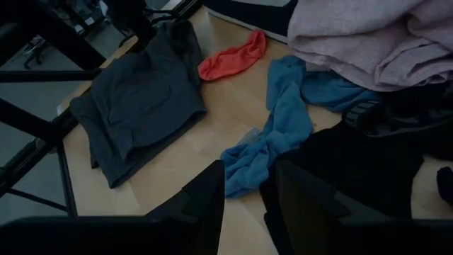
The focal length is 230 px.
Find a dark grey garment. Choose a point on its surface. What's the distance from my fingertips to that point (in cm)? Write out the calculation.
Where the fingertips would meet: at (250, 167), depth ≈ 10.9 cm
Dark grey garment: at (140, 107), depth ≈ 46.0 cm
Ahead = object depth - fingertip depth = 46.0 - 10.9 = 35.1 cm
Right of the fingertips ≈ -18.7 cm
Down from the fingertips ≈ -6.0 cm
Straight-line distance = √(ahead² + right² + down²) = √(35.1² + (-18.7)² + (-6.0)²) = 40.2 cm
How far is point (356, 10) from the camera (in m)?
0.266
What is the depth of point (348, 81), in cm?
29.1
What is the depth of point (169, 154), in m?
0.408
